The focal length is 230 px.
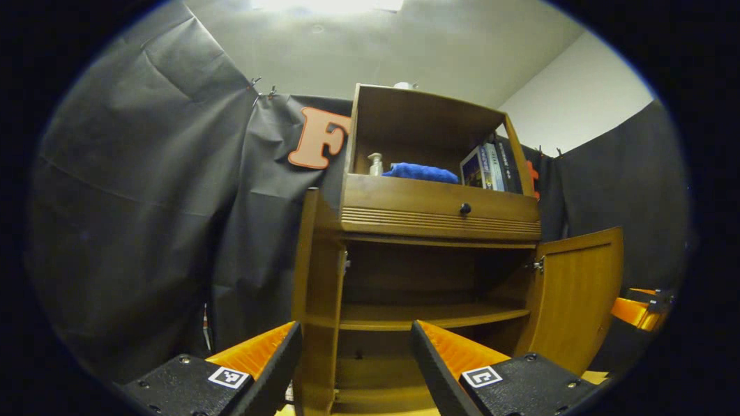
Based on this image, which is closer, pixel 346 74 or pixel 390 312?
pixel 390 312

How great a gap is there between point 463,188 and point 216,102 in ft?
2.841

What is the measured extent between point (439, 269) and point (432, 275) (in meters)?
0.038

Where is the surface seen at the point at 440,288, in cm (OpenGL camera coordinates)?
(25.9, -32.3, -72.8)

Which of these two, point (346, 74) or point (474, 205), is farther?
point (346, 74)

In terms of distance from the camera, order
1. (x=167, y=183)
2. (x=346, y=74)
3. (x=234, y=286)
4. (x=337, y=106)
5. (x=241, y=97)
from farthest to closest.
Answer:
(x=346, y=74)
(x=337, y=106)
(x=241, y=97)
(x=234, y=286)
(x=167, y=183)

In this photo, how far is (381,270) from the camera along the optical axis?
73.0cm

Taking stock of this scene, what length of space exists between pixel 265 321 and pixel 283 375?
2.251ft

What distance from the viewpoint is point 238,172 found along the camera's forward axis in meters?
0.665

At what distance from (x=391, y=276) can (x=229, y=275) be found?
0.538 metres

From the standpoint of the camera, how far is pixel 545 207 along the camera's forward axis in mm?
973

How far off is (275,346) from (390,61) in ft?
6.555

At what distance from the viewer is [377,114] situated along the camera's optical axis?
29.58 inches

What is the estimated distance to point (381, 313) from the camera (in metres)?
0.534

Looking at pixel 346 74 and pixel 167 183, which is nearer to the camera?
pixel 167 183

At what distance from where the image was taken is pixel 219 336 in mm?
464

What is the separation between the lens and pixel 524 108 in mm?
1483

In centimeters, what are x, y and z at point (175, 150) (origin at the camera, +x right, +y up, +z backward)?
(-51.3, 18.9, -40.7)

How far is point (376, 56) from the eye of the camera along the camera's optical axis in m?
1.383

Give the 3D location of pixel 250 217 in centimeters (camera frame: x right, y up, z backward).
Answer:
(-39.6, -3.2, -66.6)

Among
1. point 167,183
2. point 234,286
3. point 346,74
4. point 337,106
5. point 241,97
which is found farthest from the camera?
point 346,74

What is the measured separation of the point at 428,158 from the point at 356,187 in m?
0.510

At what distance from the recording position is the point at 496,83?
1.562 m
